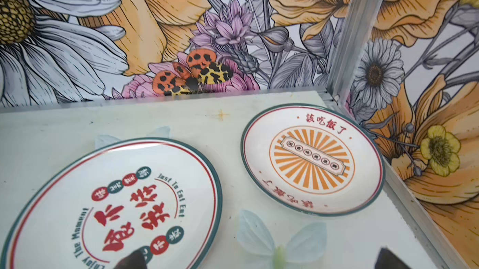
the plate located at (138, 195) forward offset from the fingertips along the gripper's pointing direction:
6.0in.
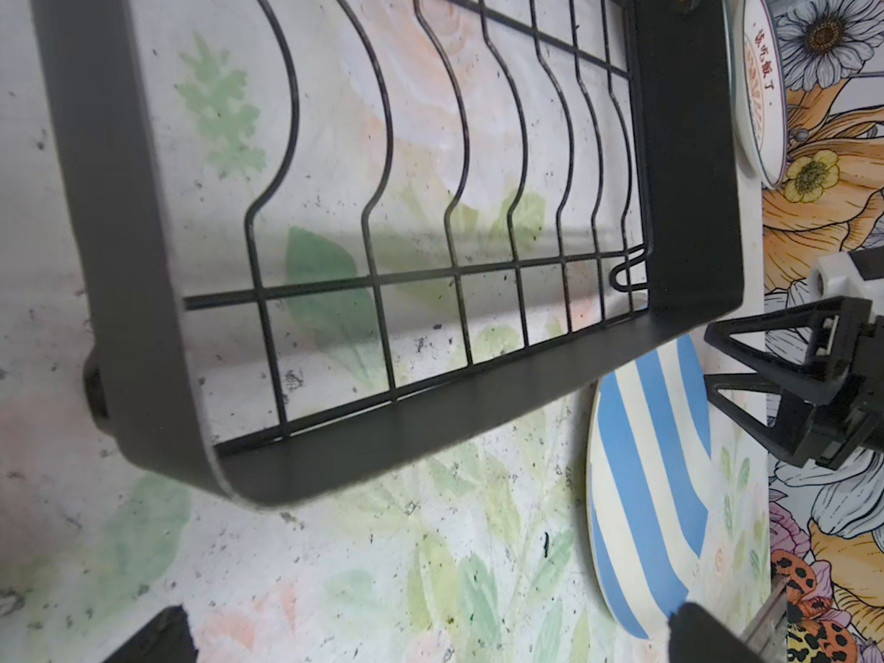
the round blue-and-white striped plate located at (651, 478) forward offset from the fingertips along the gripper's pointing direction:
8.0in.
